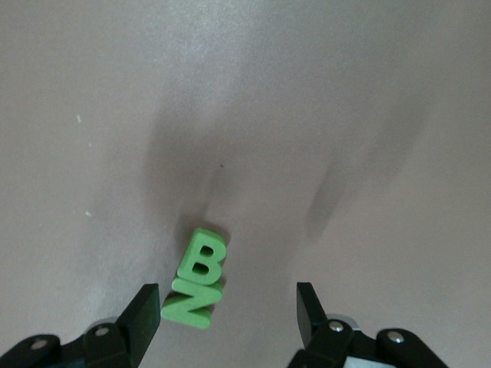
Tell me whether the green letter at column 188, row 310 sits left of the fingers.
Yes
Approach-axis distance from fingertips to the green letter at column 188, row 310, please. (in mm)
17
